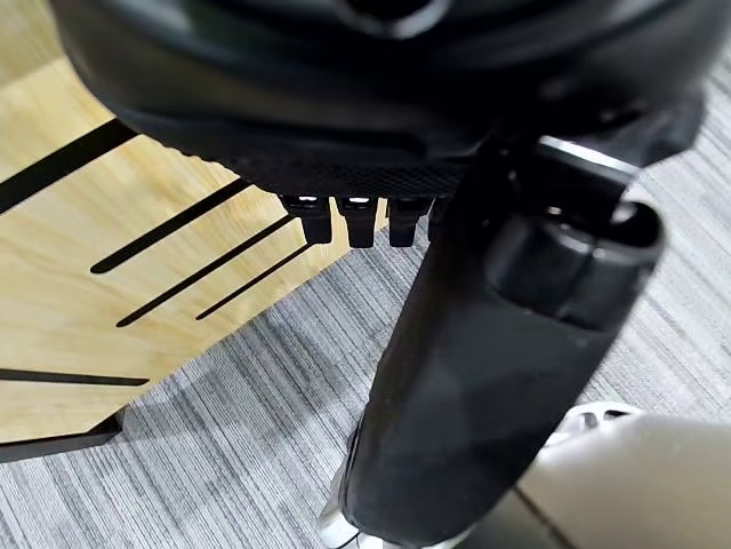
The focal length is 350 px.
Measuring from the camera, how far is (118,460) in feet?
1.917

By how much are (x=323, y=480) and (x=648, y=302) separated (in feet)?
2.290

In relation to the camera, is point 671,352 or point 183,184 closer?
point 183,184

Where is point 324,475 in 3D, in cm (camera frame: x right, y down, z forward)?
(-9.9, 31.9, 59.1)

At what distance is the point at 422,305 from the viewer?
6.4 centimetres

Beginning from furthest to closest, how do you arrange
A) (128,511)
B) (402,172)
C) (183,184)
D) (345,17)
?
1. (128,511)
2. (183,184)
3. (402,172)
4. (345,17)

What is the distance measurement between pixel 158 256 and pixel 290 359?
0.364 meters

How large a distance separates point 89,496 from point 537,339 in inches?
31.58

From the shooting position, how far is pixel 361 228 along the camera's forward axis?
0.497ft

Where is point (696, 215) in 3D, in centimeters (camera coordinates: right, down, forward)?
(69.0, -15.9, 76.4)

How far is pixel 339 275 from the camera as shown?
2.211 ft

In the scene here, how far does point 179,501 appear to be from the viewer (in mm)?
574

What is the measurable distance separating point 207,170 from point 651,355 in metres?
0.777

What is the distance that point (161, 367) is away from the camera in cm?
57.0

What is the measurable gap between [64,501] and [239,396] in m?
0.324

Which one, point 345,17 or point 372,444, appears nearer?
point 345,17

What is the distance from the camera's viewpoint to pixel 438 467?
72 mm

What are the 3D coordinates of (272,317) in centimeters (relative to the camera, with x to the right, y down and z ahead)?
(-20.7, 5.5, 64.7)

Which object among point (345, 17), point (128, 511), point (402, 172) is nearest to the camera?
point (345, 17)

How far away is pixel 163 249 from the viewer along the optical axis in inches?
11.92

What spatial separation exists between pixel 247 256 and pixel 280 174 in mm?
374

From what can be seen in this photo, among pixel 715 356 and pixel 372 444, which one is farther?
pixel 715 356

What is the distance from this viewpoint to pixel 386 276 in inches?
26.76
